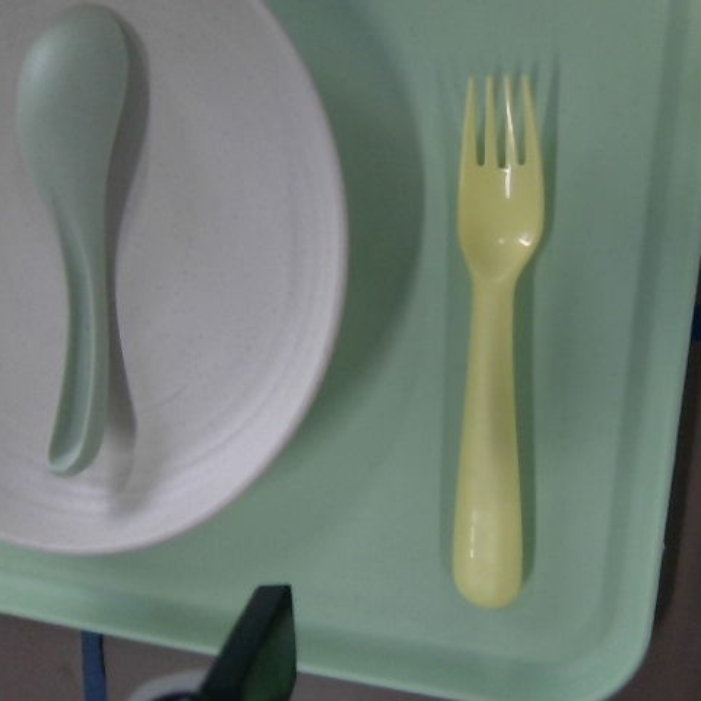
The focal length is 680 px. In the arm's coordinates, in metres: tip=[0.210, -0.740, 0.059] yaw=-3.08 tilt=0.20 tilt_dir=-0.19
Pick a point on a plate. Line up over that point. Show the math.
Plate: at (227, 205)
Going straight down, the gripper lands at: (515, 536)
Offset right in the picture ~ -0.088 m
Offset up in the picture ~ 0.104 m
Picture right, in the arm's axes = (cos(yaw), sin(yaw)) = (cos(-3.08), sin(-3.08)) = (-0.998, -0.062)
Picture up, in the arm's axes = (-sin(yaw), cos(yaw)) = (0.062, -0.998)
Move = offset right * picture right + offset up * picture up = -0.088 * (-0.998, -0.062) + 0.104 * (0.062, -0.998) = (0.094, -0.098) m
New position = tip + move = (0.210, -0.740) + (0.094, -0.098) = (0.304, -0.838) m
Distance to move = sqrt(0.094**2 + (-0.098)**2) = 0.136 m
Lined up to begin with (within 0.02 m)? 0.136 >= 0.02, so no
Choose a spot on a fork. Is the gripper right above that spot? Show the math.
Fork: at (498, 189)
Going straight down, the gripper lands at: (515, 536)
Offset right in the picture ~ -0.003 m
Offset up in the picture ~ 0.103 m
Picture right, in the arm's axes = (cos(yaw), sin(yaw)) = (cos(-3.08), sin(-3.08)) = (-0.998, -0.062)
Picture up, in the arm's axes = (-sin(yaw), cos(yaw)) = (0.062, -0.998)
Move = offset right * picture right + offset up * picture up = -0.003 * (-0.998, -0.062) + 0.103 * (0.062, -0.998) = (0.009, -0.103) m
New position = tip + move = (0.210, -0.740) + (0.009, -0.103) = (0.219, -0.843) m
Distance to move = sqrt(0.009**2 + (-0.103)**2) = 0.103 m
Lined up (within 0.02 m)? 0.103 >= 0.02, so no
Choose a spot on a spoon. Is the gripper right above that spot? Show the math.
Spoon: at (73, 73)
Going straight down, the gripper lands at: (515, 536)
Offset right in the picture ~ -0.129 m
Offset up in the picture ~ 0.143 m
Picture right, in the arm's axes = (cos(yaw), sin(yaw)) = (cos(-3.08), sin(-3.08)) = (-0.998, -0.062)
Picture up, in the arm's axes = (-sin(yaw), cos(yaw)) = (0.062, -0.998)
Move = offset right * picture right + offset up * picture up = -0.129 * (-0.998, -0.062) + 0.143 * (0.062, -0.998) = (0.138, -0.135) m
New position = tip + move = (0.210, -0.740) + (0.138, -0.135) = (0.348, -0.875) m
Distance to move = sqrt(0.138**2 + (-0.135)**2) = 0.193 m
Lined up (within 0.02 m)? 0.193 >= 0.02, so no
